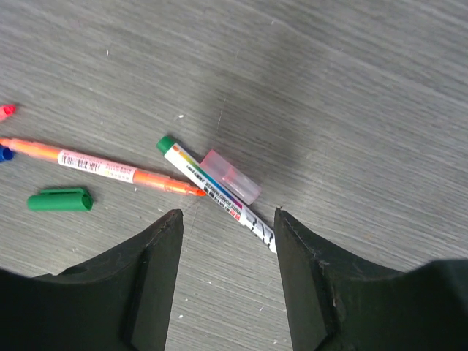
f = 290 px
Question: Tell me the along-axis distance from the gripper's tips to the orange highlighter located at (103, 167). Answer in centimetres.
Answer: 3.5 cm.

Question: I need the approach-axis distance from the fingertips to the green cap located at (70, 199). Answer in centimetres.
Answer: Roughly 2.6 cm.

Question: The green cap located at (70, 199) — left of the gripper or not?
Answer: Yes.

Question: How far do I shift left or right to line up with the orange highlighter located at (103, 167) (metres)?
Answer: Around 0.075 m to the left.

